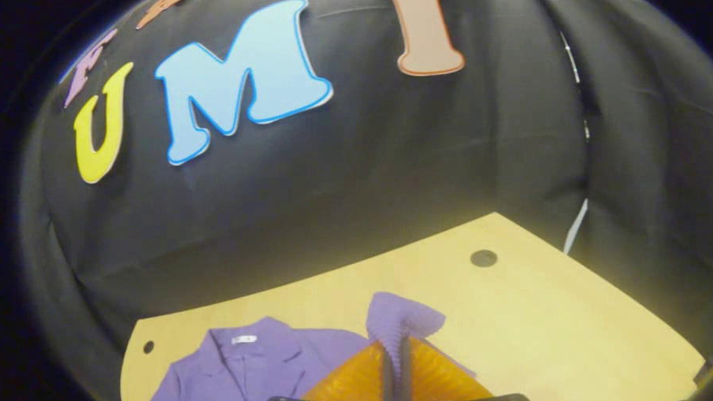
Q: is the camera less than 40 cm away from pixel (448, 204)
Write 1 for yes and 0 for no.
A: 0
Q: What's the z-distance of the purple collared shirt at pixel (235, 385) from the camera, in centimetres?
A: 25.9 cm.
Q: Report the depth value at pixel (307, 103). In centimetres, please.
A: 40.7 cm.
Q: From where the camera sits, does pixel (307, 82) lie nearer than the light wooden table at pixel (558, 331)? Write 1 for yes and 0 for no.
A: 0
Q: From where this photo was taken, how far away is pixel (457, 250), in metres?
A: 0.460 m.
